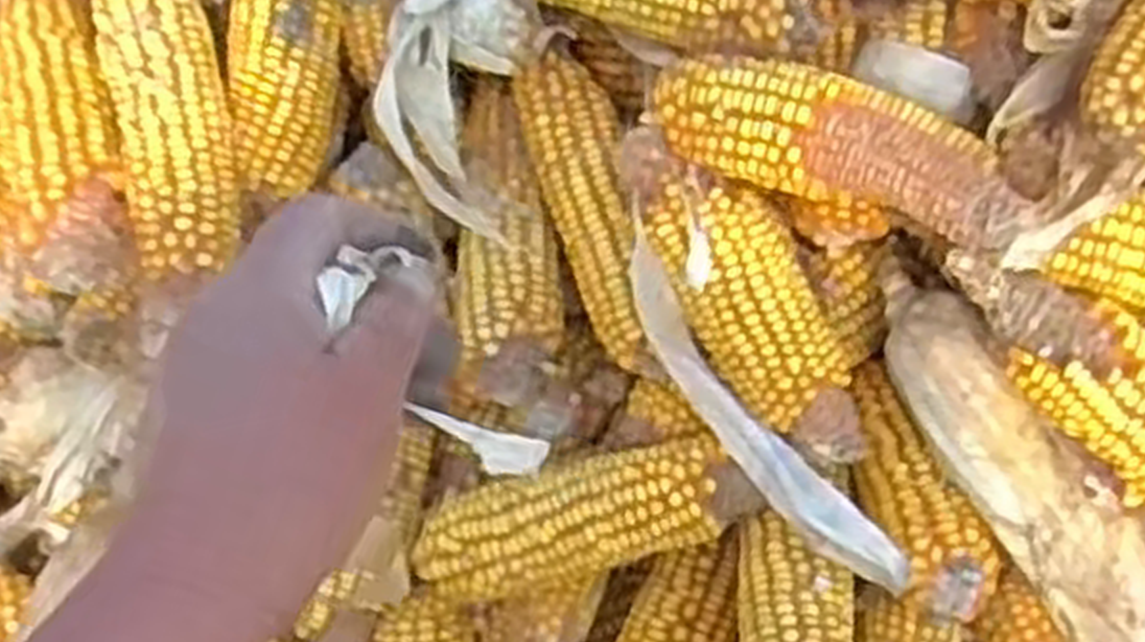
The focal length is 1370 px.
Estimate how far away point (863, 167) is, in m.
0.532
